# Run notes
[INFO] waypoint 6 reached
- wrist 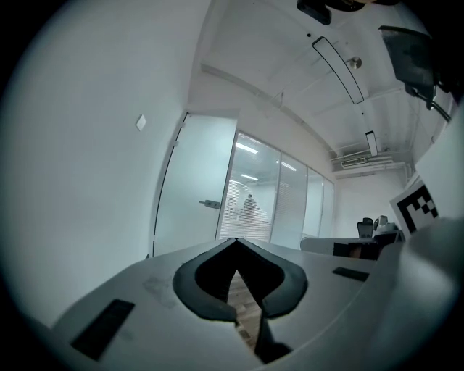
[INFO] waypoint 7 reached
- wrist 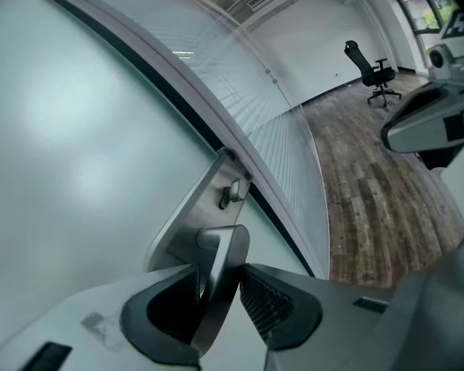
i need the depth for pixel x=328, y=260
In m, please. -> 0.75
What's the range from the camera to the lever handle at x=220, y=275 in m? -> 0.08
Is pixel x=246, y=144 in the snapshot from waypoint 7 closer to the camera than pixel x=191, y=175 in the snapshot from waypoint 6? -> yes
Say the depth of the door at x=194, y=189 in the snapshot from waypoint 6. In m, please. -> 1.23
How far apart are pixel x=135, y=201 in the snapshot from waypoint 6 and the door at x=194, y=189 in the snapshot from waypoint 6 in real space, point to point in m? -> 0.62
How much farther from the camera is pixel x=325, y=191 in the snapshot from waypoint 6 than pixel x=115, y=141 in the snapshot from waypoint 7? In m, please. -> 2.95
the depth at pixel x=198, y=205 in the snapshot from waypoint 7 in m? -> 0.13
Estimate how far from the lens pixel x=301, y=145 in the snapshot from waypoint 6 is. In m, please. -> 2.66
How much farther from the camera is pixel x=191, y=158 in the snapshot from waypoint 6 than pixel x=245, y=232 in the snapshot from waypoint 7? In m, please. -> 1.23
